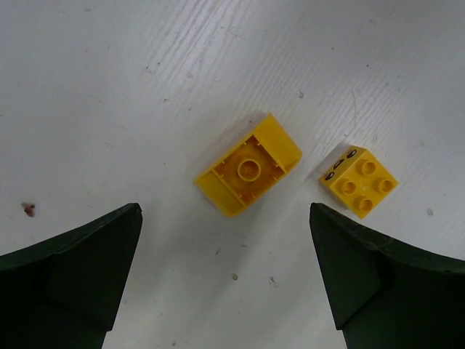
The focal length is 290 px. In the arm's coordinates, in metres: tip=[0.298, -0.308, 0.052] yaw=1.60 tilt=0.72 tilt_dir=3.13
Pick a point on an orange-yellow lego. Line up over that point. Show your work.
Orange-yellow lego: at (245, 172)
Going straight down, the gripper lands at: (223, 201)
Error right in the image ≈ 0.012 m
Error up in the image ≈ 0.017 m
Image right, in the arm's axes = (cos(yaw), sin(yaw)) = (cos(1.60), sin(1.60)) = (-0.029, 1.000)
Image up, in the arm's axes = (-sin(yaw), cos(yaw)) = (-1.000, -0.029)
Move = error right × image right + error up × image up = 0.012 × (-0.029, 1.000) + 0.017 × (-1.000, -0.029) = (-0.017, 0.012) m
Target = tip + move = (0.298, -0.308) + (-0.017, 0.012) = (0.281, -0.296) m
Distance to move = √((-0.017)² + 0.012²) = 0.021 m
Lined up to begin with (within 0.02 m)? 0.021 ≥ 0.02, so no
